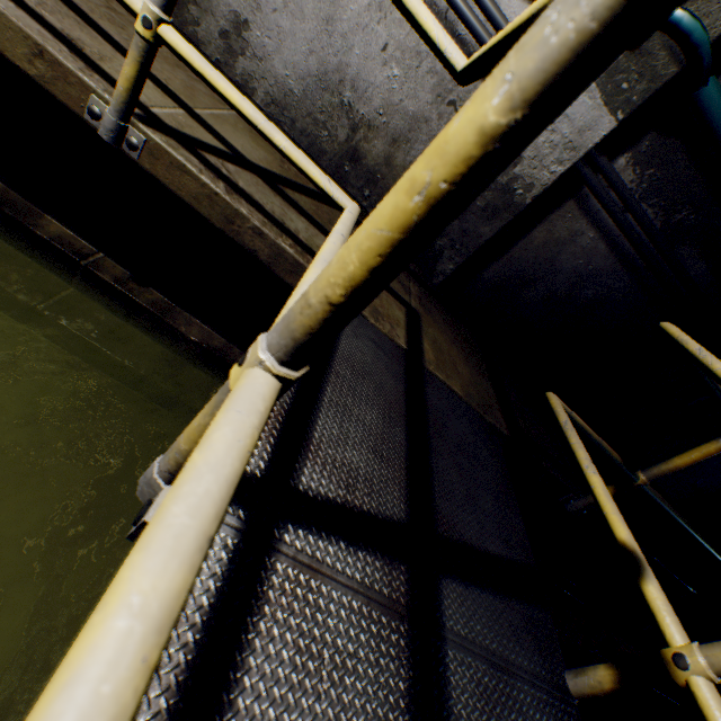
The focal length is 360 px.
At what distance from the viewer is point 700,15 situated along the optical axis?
1.64 metres

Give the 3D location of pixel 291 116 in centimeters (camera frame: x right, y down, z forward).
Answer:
(-43, -151, 223)

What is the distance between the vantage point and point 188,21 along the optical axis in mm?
2029

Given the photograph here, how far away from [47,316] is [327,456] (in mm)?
1413

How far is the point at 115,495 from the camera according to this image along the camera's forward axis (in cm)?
135

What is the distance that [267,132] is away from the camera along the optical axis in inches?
41.5

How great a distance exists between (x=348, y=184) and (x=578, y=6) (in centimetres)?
240

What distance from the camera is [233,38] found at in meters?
2.05

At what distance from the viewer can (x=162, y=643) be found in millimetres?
212

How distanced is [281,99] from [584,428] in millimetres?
2456

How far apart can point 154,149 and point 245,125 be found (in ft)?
2.71

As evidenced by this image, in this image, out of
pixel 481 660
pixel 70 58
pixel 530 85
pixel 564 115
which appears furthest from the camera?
pixel 564 115

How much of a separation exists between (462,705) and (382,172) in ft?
8.25

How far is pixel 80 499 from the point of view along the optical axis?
1.27 metres

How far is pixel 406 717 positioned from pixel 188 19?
3055 mm

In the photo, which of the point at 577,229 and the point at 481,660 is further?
the point at 577,229

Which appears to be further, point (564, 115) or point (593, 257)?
point (593, 257)

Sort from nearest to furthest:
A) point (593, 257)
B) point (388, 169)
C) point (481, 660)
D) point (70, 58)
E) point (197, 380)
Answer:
point (481, 660) → point (70, 58) → point (197, 380) → point (388, 169) → point (593, 257)

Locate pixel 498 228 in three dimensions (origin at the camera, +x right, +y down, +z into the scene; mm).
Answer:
(867, -832, 2266)

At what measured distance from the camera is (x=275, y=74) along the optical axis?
2.12m

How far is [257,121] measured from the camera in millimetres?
1042

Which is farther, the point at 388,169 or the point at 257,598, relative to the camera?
the point at 388,169

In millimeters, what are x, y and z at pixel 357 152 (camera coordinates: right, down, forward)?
(-18, -1329, 2305)
